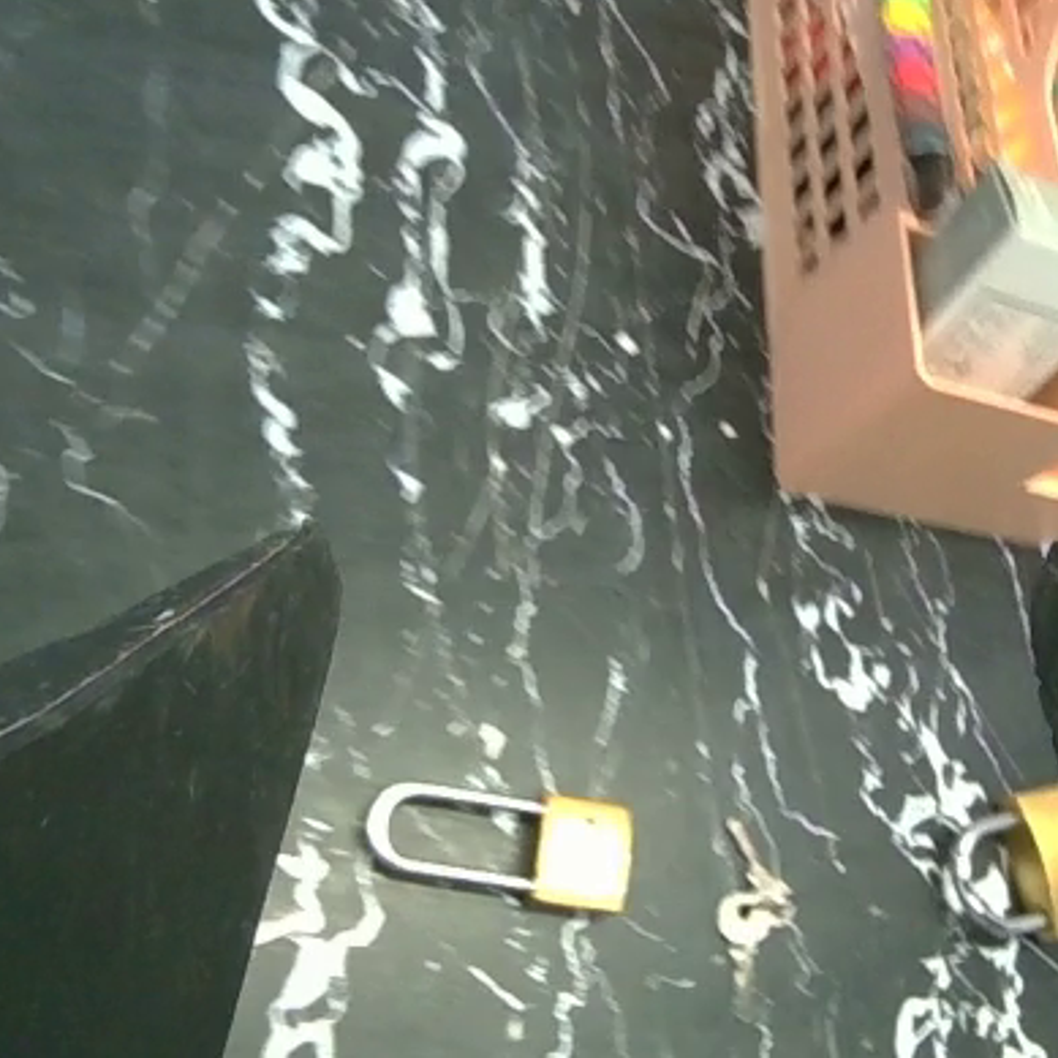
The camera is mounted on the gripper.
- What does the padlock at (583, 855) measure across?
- About 2.5 cm
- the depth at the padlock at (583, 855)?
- About 33.1 cm
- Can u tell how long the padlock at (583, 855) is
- About 7.4 cm
